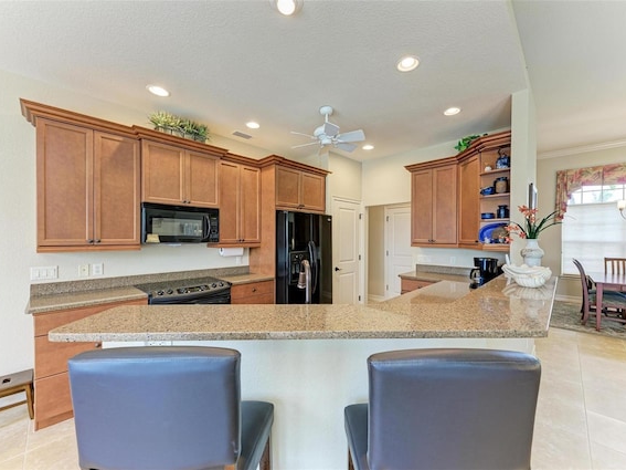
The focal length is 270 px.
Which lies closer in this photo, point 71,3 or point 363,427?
point 363,427

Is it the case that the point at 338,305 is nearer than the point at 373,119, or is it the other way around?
the point at 338,305

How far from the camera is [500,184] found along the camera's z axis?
2.97 m

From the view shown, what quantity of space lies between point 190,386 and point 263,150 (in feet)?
13.0

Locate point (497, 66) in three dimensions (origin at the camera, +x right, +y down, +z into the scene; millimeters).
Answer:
(1544, -1399, 2157)

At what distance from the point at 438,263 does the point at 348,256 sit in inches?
59.9

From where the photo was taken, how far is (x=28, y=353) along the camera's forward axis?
2429 millimetres

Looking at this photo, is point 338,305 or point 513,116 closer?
point 338,305

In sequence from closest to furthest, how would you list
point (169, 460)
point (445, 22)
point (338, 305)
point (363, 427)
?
point (169, 460)
point (363, 427)
point (338, 305)
point (445, 22)

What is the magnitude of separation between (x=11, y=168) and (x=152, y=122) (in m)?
1.21

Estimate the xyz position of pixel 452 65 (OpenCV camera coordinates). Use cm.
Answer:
(116, -141, 217)

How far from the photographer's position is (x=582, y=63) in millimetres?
2406

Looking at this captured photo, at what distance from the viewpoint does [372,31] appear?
6.01 feet

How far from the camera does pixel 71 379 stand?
0.76 metres

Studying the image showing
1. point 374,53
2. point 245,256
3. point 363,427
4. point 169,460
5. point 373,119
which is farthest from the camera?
point 245,256

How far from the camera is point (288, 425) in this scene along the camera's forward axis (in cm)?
134

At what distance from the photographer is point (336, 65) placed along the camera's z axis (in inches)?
87.1

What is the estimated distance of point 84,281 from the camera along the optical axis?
2683 millimetres

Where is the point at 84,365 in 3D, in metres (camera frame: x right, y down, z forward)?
(-0.63, 0.36, 0.76)

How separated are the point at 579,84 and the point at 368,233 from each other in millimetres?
3717

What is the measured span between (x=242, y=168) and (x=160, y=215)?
48.1 inches

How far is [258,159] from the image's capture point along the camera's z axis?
4009 mm

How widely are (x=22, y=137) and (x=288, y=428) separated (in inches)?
127
